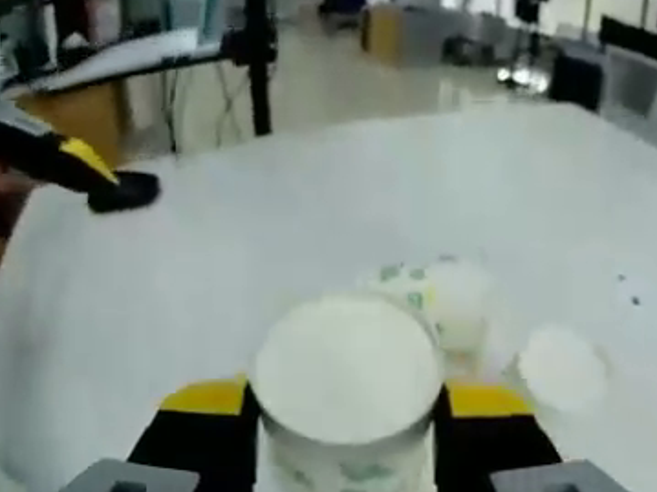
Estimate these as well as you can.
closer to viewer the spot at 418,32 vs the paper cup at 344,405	the paper cup at 344,405
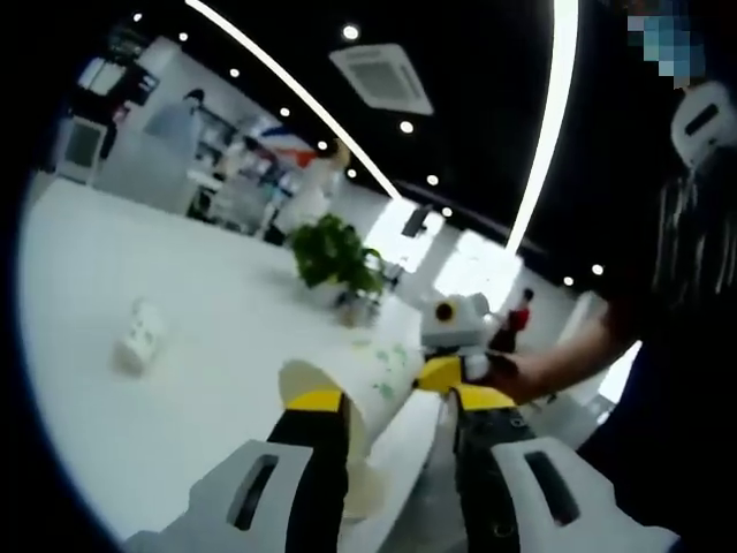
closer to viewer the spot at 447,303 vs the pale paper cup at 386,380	the pale paper cup at 386,380
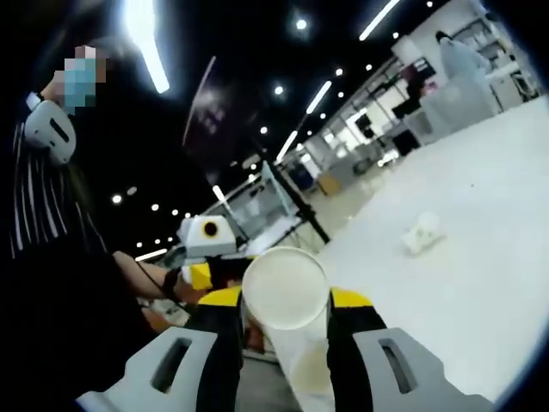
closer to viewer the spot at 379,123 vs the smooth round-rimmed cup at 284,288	the smooth round-rimmed cup at 284,288
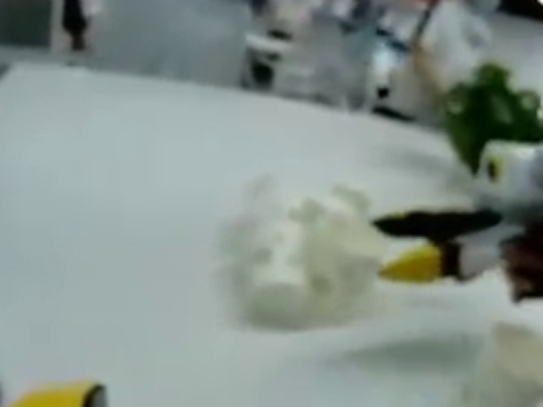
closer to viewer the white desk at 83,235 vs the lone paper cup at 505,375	the lone paper cup
